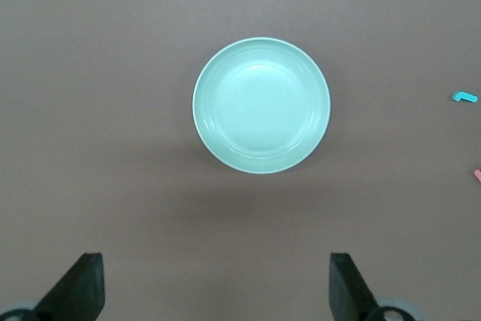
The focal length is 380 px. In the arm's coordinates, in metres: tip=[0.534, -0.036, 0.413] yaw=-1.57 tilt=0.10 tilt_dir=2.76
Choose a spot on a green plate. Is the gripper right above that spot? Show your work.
Green plate: at (261, 102)
Going straight down, the gripper lands at: (244, 108)
Gap right in the image ≈ 0.026 m
Gap up in the image ≈ 0.008 m
Image right, in the arm's axes = (cos(yaw), sin(yaw)) = (cos(-1.57), sin(-1.57)) = (0.001, -1.000)
Image up, in the arm's axes = (-sin(yaw), cos(yaw)) = (1.000, 0.001)
Move = gap right × image right + gap up × image up = 0.026 × (0.001, -1.000) + 0.008 × (1.000, 0.001) = (0.008, -0.026) m
Target = tip + move = (0.534, -0.036) + (0.008, -0.026) = (0.542, -0.062) m
Distance to move = √(0.008² + (-0.026)²) = 0.027 m
Lined up (within 0.02 m)? 0.027 ≥ 0.02, so no
